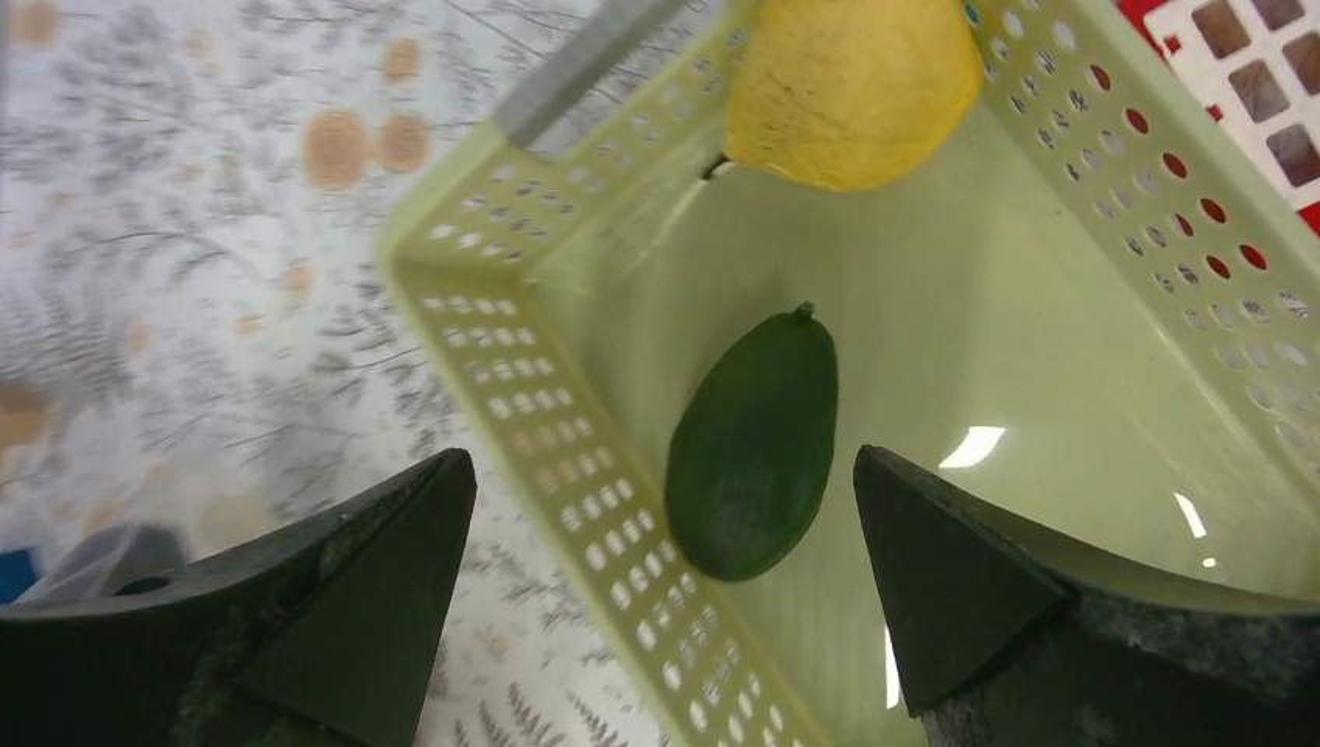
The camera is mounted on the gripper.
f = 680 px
Can you estimate how wide the dark green fruit actually is? A rough figure will do.
0.05 metres
Can you estimate how far the dark green fruit seen at column 757, row 444 is from the yellow lemon seen at column 849, row 84? A rough figure will do.
0.11 metres
At what distance from the camera does the dark green fruit appear? A rough figure will do.
0.22 metres
How long would the dark green fruit be if I held it up to a ruler? A rough figure will do.
0.09 metres
closer one? the yellow lemon / the pale green basket
the yellow lemon
